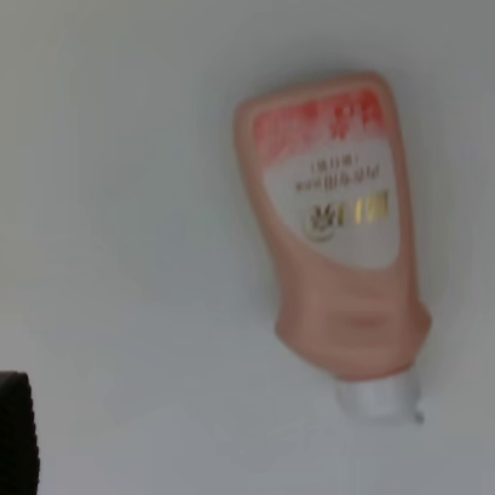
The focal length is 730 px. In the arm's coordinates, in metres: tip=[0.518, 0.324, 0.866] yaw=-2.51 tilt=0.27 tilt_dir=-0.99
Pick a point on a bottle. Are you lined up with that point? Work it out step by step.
Bottle: at (320, 153)
Going straight down, the gripper lands at: (258, 244)
Error right in the picture ≈ 0.018 m
Error up in the picture ≈ 0.034 m
Picture right, in the arm's axes = (cos(yaw), sin(yaw)) = (cos(-2.51), sin(-2.51)) = (-0.807, -0.590)
Picture up, in the arm's axes = (-sin(yaw), cos(yaw)) = (0.590, -0.807)
Move = error right · picture right + error up · picture up = 0.018 · (-0.807, -0.590) + 0.034 · (0.590, -0.807) = (0.006, -0.038) m
Target = tip + move = (0.518, 0.324) + (0.006, -0.038) = (0.524, 0.286) m
Distance to move = √(0.006² + (-0.038)²) = 0.038 m
Lined up (within 0.02 m)? 0.038 ≥ 0.02, so no
